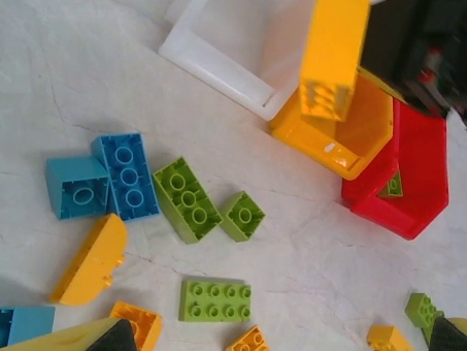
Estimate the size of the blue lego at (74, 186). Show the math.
Real size ≈ 3.8 cm
Edge pixels: (48, 190), (109, 183)
Apparent size = √((109 − 48)² + (190 − 183)²) = 61 px
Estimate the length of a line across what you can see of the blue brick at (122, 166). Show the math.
Real size ≈ 6.1 cm
Edge pixels: (115, 136), (135, 218)
Apparent size = √((135 − 115)² + (218 − 136)²) = 84 px
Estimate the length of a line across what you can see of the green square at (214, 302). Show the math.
Real size ≈ 3.2 cm
Edge pixels: (214, 281), (214, 321)
Apparent size = 321 − 281 = 40 px
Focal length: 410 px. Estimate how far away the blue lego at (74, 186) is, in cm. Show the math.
Depth = focal length × real size ÷ apparent size = 410 × 3.8 ÷ 61 = 25.5 cm
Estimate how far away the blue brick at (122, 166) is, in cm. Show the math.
Depth = focal length × real size ÷ apparent size = 410 × 6.1 ÷ 84 = 29.8 cm
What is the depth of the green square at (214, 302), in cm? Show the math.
Depth = focal length × real size ÷ apparent size = 410 × 3.2 ÷ 40 = 32.8 cm
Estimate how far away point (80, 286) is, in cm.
24.7
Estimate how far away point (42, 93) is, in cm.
28.4
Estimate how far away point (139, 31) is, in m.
0.346
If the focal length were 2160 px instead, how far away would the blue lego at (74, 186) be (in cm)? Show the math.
Depth = focal length × real size ÷ apparent size = 2160 × 3.8 ÷ 61 = 134.6 cm
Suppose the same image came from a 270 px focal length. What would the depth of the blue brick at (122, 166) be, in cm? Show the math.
Depth = focal length × real size ÷ apparent size = 270 × 6.1 ÷ 84 = 19.6 cm
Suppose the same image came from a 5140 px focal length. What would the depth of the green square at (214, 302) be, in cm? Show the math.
Depth = focal length × real size ÷ apparent size = 5140 × 3.2 ÷ 40 = 411.2 cm
